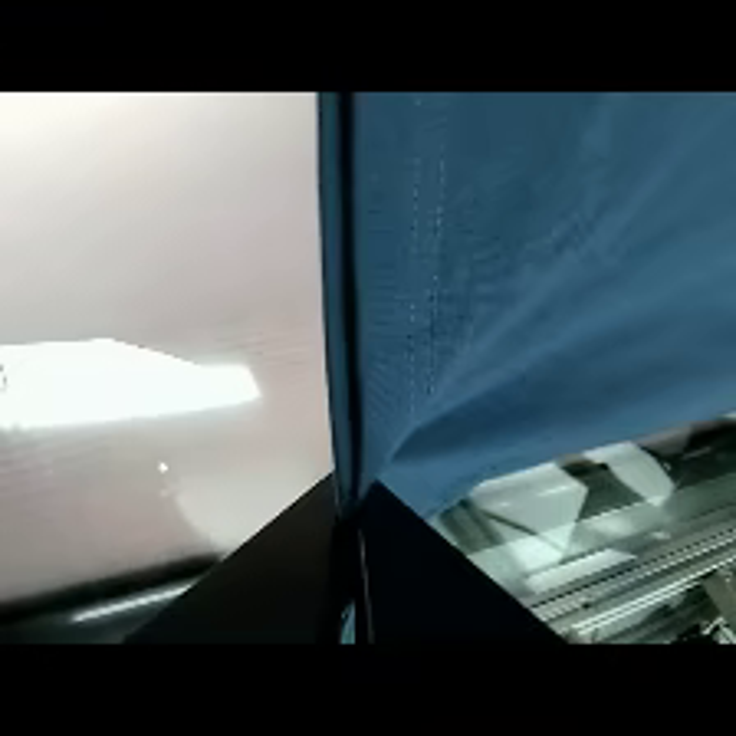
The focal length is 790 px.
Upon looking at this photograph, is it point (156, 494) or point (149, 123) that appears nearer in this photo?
point (149, 123)

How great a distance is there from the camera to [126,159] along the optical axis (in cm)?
15.8

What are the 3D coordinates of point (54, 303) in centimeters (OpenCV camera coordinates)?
(-6.3, -1.7, 17.3)

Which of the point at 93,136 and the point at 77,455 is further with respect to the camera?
the point at 77,455

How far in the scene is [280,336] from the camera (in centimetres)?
21.2

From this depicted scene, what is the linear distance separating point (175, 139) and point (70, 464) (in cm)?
9.5

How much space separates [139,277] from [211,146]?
3.4cm

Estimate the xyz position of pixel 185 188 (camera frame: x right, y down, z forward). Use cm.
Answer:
(-3.4, -4.1, 16.9)

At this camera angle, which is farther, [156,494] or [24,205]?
[156,494]

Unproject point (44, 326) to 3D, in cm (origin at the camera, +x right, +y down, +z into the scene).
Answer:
(-6.7, -1.2, 17.7)

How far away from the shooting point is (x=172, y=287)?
185mm

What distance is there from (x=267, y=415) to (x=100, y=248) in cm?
8.0

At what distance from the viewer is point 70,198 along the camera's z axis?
15.8 centimetres

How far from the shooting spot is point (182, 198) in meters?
0.17

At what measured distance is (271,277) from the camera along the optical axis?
0.20 metres

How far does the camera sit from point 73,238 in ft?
0.54

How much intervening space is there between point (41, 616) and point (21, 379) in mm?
99

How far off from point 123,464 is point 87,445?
1.4 cm

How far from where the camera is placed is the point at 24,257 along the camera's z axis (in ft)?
0.54

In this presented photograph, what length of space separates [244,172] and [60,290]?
48 millimetres

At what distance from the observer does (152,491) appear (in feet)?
0.76
